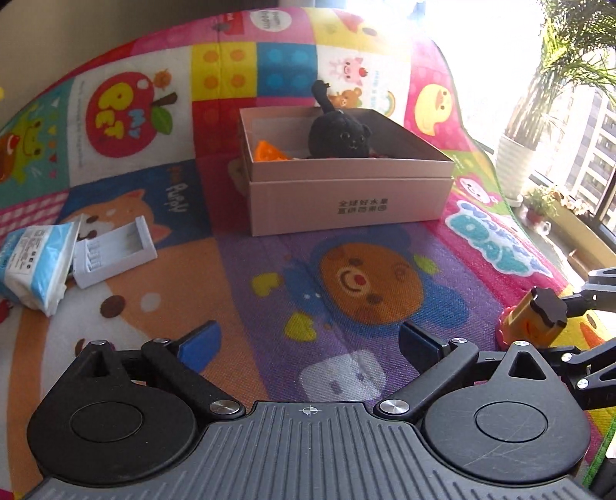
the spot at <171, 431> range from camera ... 4.7cm.
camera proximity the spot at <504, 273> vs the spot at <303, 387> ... The spot at <303, 387>.
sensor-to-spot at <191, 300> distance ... 19.2cm.
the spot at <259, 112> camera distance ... 35.0cm.
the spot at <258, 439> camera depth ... 4.8cm.
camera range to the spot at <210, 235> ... 24.6cm.
